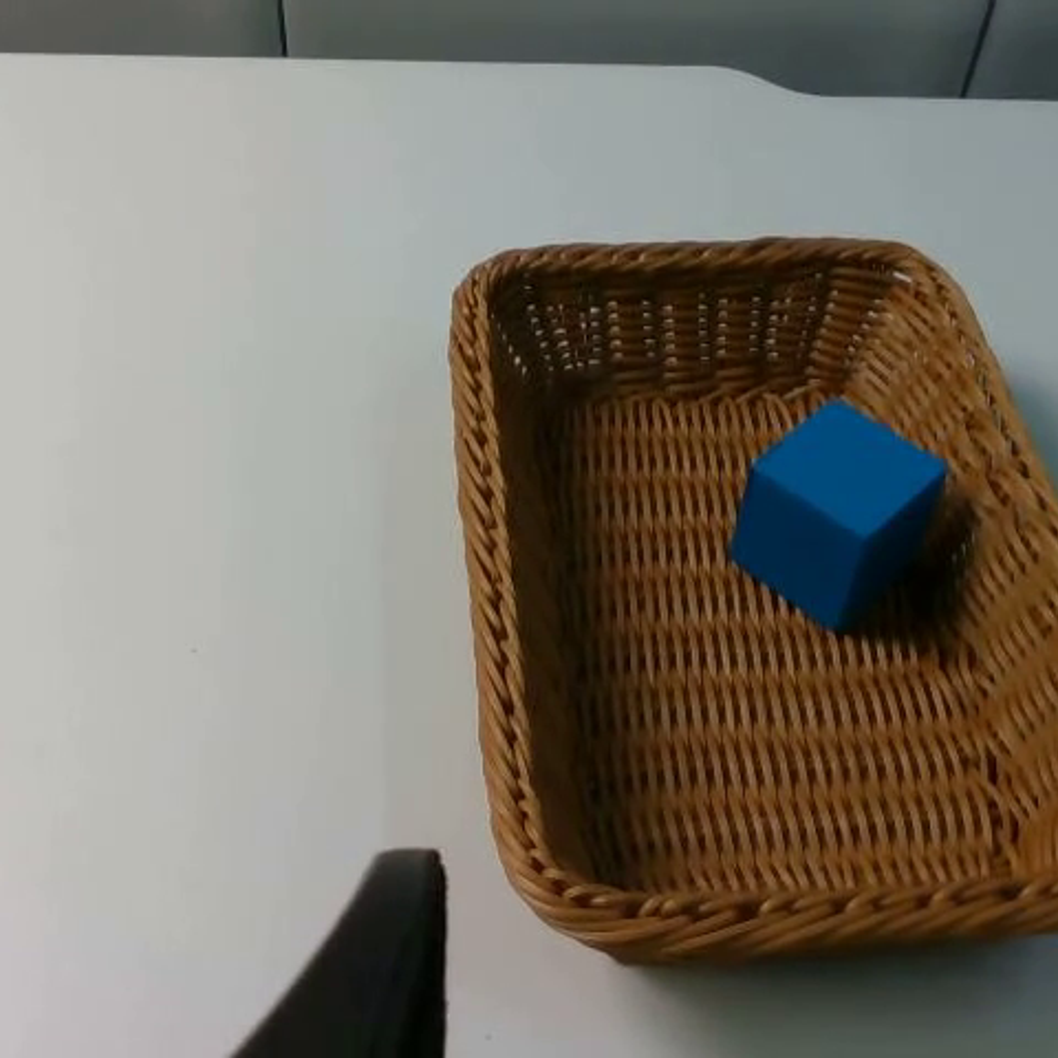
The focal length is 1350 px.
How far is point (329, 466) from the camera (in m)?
0.549
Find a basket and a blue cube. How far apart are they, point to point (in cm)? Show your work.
Basket: at (730, 781), depth ≈ 44.7 cm
Blue cube: at (843, 494), depth ≈ 45.7 cm
Difference across the image ≈ 10.3 cm
Depth difference = 45.7 - 44.7 = 1.0 cm
Distance = sqrt(difference across the image^2 + depth difference^2) = sqrt(10.3^2 + 1.0^2) = 10.3 cm
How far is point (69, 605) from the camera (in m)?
0.498
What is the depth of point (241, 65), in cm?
75.2
